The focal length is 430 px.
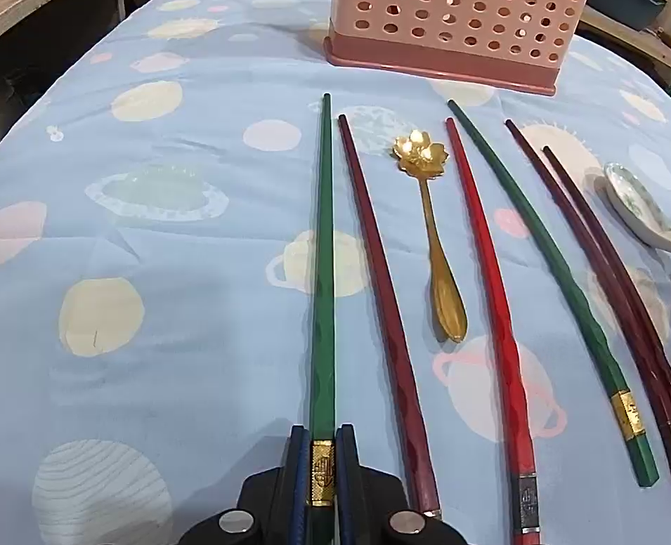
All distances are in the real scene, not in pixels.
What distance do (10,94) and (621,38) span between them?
0.914 m

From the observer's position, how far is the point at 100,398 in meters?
0.123

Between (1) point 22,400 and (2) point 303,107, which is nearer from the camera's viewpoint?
(1) point 22,400

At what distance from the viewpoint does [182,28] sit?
0.322 m

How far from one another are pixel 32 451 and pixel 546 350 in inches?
7.52

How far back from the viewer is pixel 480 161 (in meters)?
0.223

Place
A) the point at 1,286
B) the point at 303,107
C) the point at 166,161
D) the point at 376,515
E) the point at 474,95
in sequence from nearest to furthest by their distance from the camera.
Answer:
the point at 376,515
the point at 1,286
the point at 166,161
the point at 303,107
the point at 474,95

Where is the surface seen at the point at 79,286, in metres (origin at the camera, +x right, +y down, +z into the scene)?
(-0.101, 0.003, 0.149)

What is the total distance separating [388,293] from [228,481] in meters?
0.087

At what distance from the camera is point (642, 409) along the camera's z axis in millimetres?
140

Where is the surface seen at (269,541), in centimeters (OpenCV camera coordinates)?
(-1.2, 4.9, 6.8)

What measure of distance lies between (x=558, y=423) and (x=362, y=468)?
85 mm

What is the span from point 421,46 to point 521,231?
6.38 inches

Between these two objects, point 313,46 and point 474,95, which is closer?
point 474,95

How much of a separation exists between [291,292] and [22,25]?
530mm

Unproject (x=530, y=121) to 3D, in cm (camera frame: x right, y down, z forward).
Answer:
(13.1, -10.5, 26.1)

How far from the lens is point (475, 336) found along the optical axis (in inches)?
6.06

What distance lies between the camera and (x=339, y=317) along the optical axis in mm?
153

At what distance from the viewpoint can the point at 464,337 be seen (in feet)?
0.486

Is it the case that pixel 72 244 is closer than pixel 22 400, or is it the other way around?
pixel 22 400

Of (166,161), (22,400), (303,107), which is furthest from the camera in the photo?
(303,107)

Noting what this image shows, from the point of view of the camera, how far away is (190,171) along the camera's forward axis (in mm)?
195

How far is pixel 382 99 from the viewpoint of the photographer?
25.3 cm
